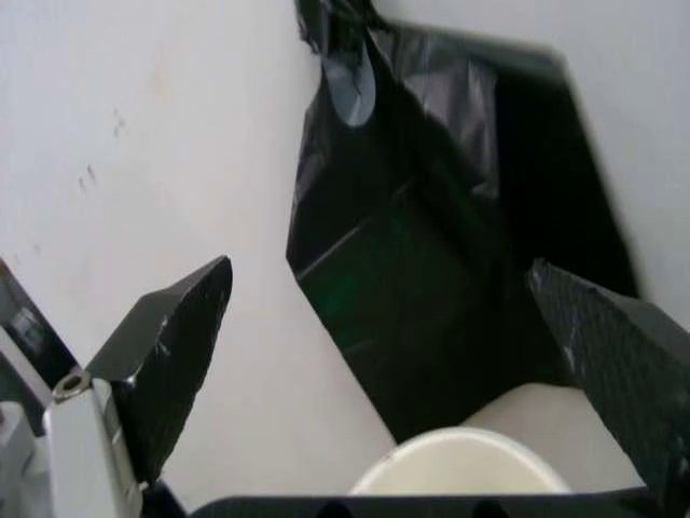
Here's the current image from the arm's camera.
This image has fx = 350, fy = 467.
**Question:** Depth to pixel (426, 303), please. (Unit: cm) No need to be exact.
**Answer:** I'd say 39 centimetres.

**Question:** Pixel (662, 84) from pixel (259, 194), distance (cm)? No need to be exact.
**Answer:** Approximately 42 centimetres.

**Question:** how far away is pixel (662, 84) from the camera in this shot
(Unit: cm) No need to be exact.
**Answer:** It's roughly 30 centimetres from the lens.

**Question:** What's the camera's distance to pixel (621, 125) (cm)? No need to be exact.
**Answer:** I'd say 32 centimetres.

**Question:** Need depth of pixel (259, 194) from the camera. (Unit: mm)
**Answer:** 458 millimetres or so.

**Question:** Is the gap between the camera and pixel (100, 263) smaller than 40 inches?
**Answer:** Yes.

